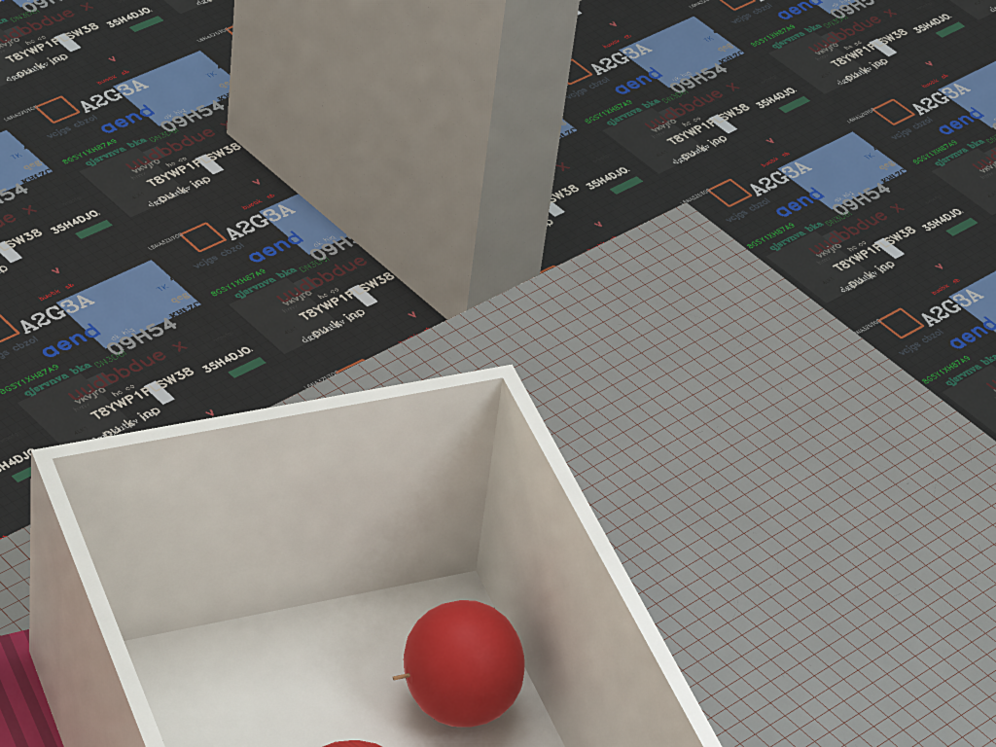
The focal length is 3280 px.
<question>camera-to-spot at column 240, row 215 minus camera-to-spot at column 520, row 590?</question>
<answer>1.72 m</answer>
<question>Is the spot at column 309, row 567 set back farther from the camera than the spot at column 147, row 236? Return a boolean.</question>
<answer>False</answer>
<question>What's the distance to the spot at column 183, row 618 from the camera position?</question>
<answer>2.03 m</answer>
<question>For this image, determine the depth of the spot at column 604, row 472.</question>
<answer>2.18 m</answer>
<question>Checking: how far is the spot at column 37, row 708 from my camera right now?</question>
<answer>1.98 m</answer>
